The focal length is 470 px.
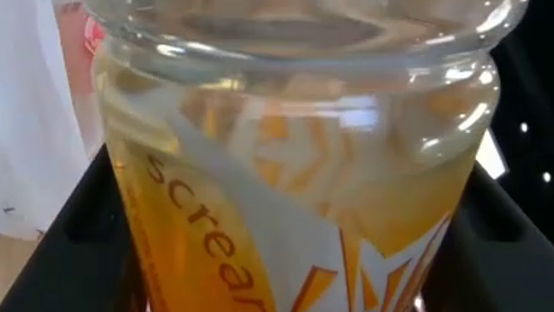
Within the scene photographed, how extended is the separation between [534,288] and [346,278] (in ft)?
0.088

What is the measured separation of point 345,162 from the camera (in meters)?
0.071

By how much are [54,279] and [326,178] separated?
45 millimetres

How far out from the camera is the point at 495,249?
0.081m

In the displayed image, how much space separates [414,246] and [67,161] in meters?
0.189

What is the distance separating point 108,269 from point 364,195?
0.137ft

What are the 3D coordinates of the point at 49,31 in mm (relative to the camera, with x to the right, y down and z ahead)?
(-101, -55, 200)

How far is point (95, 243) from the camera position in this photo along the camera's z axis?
0.265ft

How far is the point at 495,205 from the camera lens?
9.0 centimetres

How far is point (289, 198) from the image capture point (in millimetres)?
71

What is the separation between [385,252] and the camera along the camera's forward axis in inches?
3.02

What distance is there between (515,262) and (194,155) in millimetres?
53

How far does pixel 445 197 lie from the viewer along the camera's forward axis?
7.9 cm

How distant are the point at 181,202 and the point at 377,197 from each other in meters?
0.030

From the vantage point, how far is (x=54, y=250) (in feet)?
0.256

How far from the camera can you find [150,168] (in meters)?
0.073

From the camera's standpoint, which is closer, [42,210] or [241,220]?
[241,220]

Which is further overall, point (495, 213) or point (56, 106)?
point (56, 106)

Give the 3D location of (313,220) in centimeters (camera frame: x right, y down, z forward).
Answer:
(0.5, 1.0, 7.2)

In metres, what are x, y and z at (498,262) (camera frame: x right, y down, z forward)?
(0.034, 0.016, 0.078)

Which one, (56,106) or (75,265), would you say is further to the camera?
(56,106)
